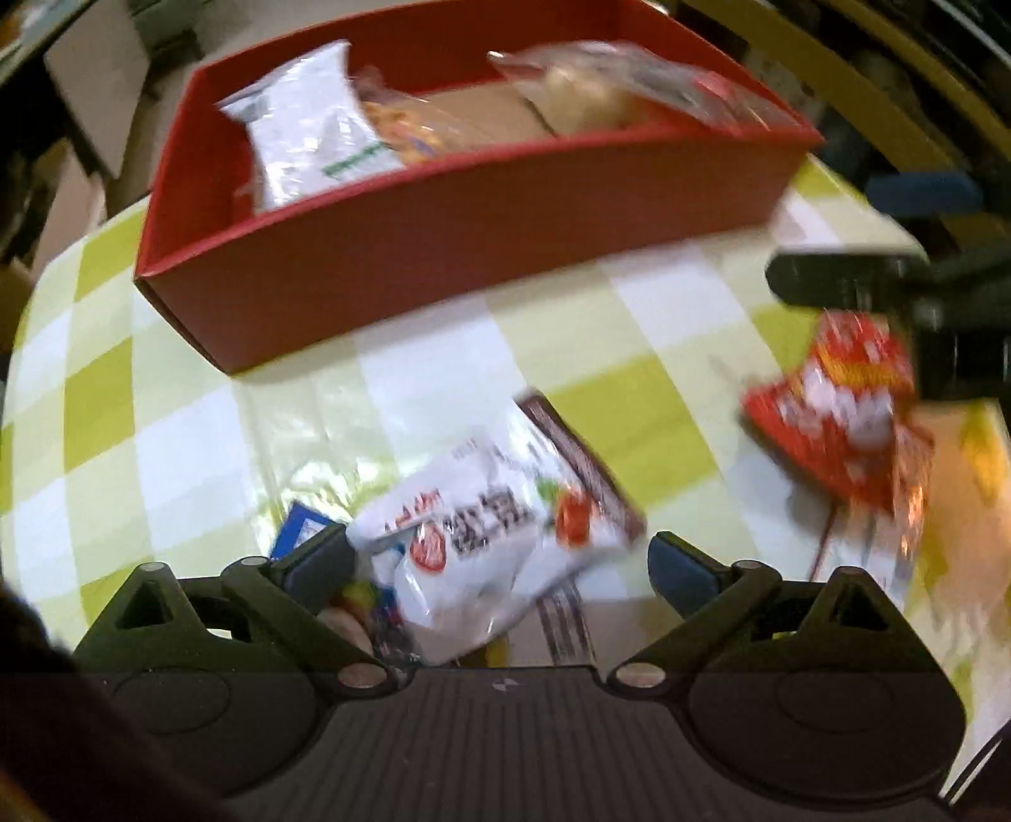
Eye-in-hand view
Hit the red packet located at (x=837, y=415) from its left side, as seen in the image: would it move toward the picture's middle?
No
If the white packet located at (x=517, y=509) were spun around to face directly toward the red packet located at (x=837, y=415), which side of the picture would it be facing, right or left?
Right
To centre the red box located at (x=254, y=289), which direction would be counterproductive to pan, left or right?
Right
